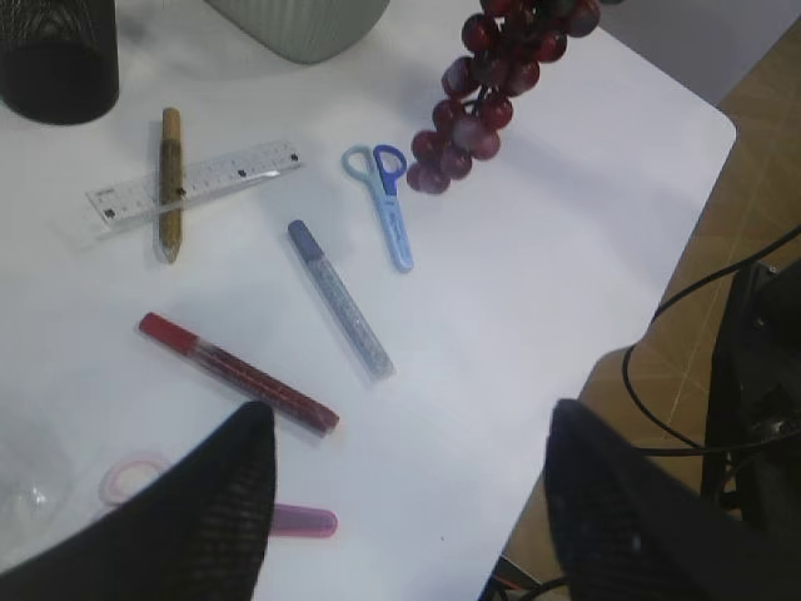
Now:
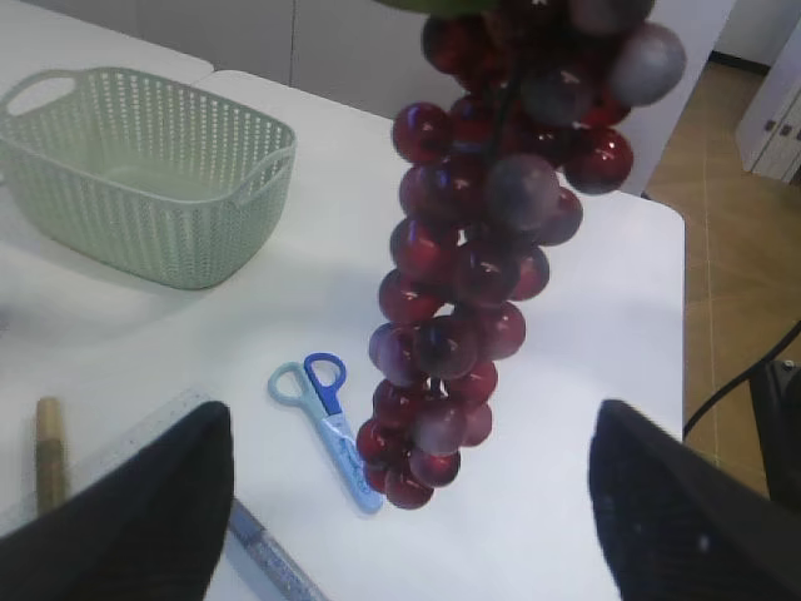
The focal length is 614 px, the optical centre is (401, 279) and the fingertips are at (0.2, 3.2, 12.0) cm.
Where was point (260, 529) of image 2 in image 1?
[320, 252]
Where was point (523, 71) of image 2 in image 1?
out of view
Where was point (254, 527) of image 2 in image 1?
[316, 249]
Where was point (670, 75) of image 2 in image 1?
out of view
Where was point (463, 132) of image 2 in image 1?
out of view
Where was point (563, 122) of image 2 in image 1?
out of view
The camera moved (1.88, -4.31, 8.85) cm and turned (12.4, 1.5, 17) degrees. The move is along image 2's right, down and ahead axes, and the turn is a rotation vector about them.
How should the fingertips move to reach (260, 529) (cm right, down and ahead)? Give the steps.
Match in image 1: (320, 252)
Lens distortion: small
Corrected for the turn = (320, 252) rotated by (-12.4, -1.5, -17) degrees = (318, 412)
Disparity in y = 412 − 529 = -117 px
Pixels from centre = 412 − 279 = 133 px
Depth = (focal length × move down − pixels from centre × move ahead) ÷ disparity = (614 × (-4.31) − 133 × 8.85) ÷ (-117) = (-2646.34 − 1177.05) ÷ (-117) = -3823.39 ÷ (-117) = 32.7 cm
Right of the camera ≈ -7.4 cm
Down from the camera ≈ 13.1 cm
Offset = (right, down, depth) − fingertips = (-7.4, 13.1, 32.7) − (0.2, 3.2, 12.0) = (-7.6, 9.9, 20.7) cm
If I closed now, would that point be between the fingertips? no
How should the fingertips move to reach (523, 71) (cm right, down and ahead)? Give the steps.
Match in image 1: out of view, so can't triangulate
Estimated depth ≈ 14.6 cm
Right of the camera = (x − centre x) × depth ÷ focal length = (523 − 401) × 14.6 ÷ 614 = 2.9 cm
Down from the camera = (y − centre y) × depth ÷ focal length = (71 − 279) × 14.6 ÷ 614 = -4.9 cm
Offset = (right, down, depth) − fingertips = (2.9, -4.9, 14.6) − (0.2, 3.2, 12.0) = (2.7, -8.1, 2.6) cm
If I closed now, would that point be between the fingertips? no
